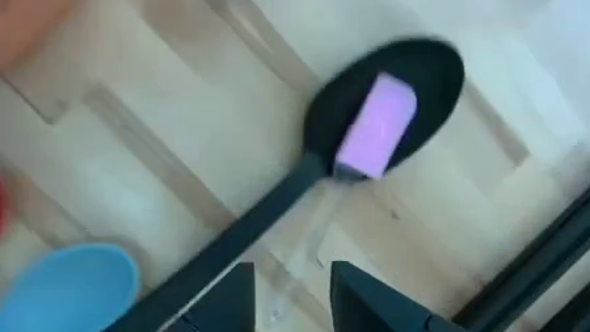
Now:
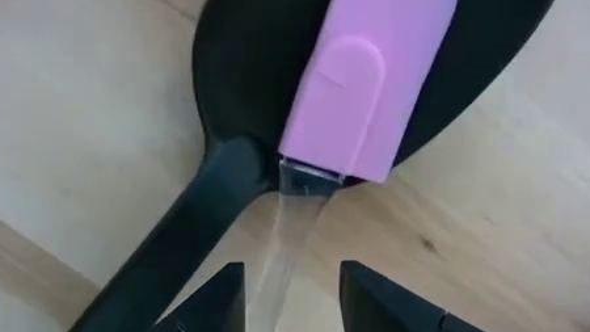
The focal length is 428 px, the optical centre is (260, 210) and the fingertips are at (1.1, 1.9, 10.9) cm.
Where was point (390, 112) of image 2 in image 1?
[384, 147]
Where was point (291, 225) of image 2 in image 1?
[331, 197]
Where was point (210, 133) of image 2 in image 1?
[306, 148]
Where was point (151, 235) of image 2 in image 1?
[263, 197]
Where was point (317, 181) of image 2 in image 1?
[350, 174]
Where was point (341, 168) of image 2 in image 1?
[362, 170]
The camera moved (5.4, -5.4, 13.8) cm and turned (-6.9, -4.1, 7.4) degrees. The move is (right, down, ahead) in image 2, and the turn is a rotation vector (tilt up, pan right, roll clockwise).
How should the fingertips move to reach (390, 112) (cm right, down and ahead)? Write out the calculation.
In image 1: (384, 147)
Lens distortion: small
With the camera's turn undone = (384, 147) rotated by (6.9, 4.1, -7.4) degrees = (409, 73)
Parallax in y = 73 - 112 = -39 px
Pixels from centre = 73 - 210 = -137 px
Depth = (focal length * move down - pixels from centre * move ahead) / parallax = (428 * (-5.4) - (-137) * 13.8) / (-39) = (-2311.2 - (-1890.6)) / (-39) = -420.6 / (-39) = 10.8 cm
Right of the camera = (x - centre x) * depth / focal length = (390 - 260) * 10.8 / 428 = 3.3 cm
Down from the camera = (y - centre y) * depth / focal length = (112 - 210) * 10.8 / 428 = -2.5 cm
From the fingertips = (right, down, depth) - fingertips = (3.3, -2.5, 10.8) - (1.1, 1.9, 10.9) = (2.2, -4.4, -0.1) cm
Is that point where the fingertips would close? no
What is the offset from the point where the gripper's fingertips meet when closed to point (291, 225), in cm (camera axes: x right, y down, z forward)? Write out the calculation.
In image 1: (331, 197)
Lens distortion: small
With the camera's turn undone = (331, 197) rotated by (6.9, 4.1, -7.4) degrees = (358, 133)
Parallax in y = 133 - 225 = -92 px
Pixels from centre = 133 - 210 = -77 px
Depth = (focal length * move down - pixels from centre * move ahead) / parallax = (428 * (-5.4) - (-77) * 13.8) / (-92) = (-2311.2 - (-1062.6)) / (-92) = -1248.6 / (-92) = 13.6 cm
Right of the camera = (x - centre x) * depth / focal length = (291 - 260) * 13.6 / 428 = 1.0 cm
Down from the camera = (y - centre y) * depth / focal length = (225 - 210) * 13.6 / 428 = 0.5 cm
From the fingertips = (right, down, depth) - fingertips = (1.0, 0.5, 13.6) - (1.1, 1.9, 10.9) = (-0.1, -1.4, 2.7) cm
Is that point where the fingertips would close? no
